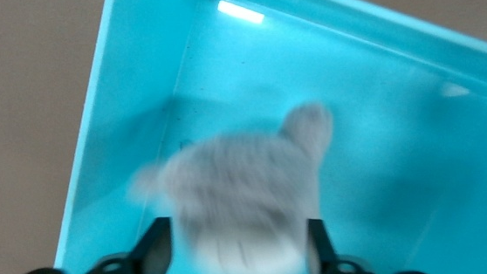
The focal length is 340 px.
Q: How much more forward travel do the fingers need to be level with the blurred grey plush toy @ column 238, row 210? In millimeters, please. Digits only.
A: 5
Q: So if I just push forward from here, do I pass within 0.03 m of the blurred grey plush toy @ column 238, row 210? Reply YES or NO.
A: YES
